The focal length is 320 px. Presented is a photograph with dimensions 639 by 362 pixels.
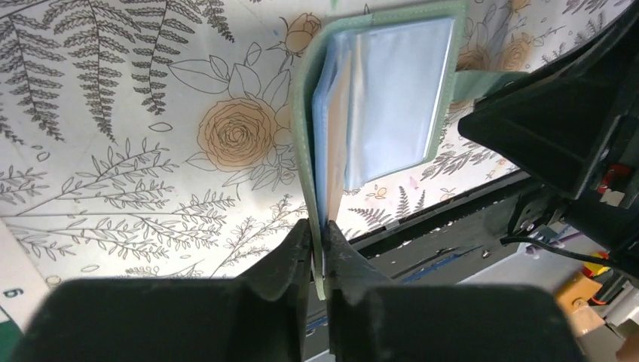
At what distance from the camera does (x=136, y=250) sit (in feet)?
0.578

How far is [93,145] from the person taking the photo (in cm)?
13.8

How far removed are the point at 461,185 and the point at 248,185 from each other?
0.618ft

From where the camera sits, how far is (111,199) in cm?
15.5

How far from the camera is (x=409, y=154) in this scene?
0.216m

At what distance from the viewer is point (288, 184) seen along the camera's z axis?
196 mm

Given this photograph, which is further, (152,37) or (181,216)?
(181,216)

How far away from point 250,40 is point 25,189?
0.377 feet

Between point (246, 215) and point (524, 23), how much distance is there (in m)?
0.212

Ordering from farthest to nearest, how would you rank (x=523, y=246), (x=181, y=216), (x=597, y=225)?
(x=523, y=246), (x=597, y=225), (x=181, y=216)

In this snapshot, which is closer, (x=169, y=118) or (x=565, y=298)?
(x=565, y=298)

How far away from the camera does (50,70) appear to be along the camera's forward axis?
11.7 centimetres

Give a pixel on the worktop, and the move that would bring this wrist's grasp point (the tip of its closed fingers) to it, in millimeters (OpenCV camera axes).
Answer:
(113, 151), offset (-90, -33, -7)

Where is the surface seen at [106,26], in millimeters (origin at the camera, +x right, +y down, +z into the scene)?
(-78, -58, 117)

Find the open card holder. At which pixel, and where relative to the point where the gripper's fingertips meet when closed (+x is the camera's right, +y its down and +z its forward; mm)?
[392, 98], offset (42, -67, 32)

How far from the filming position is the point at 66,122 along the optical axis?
12.9 cm

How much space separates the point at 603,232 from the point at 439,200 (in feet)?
0.678

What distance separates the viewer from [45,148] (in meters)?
0.131

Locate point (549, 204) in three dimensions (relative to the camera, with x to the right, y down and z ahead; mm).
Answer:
(253, 22, 355)
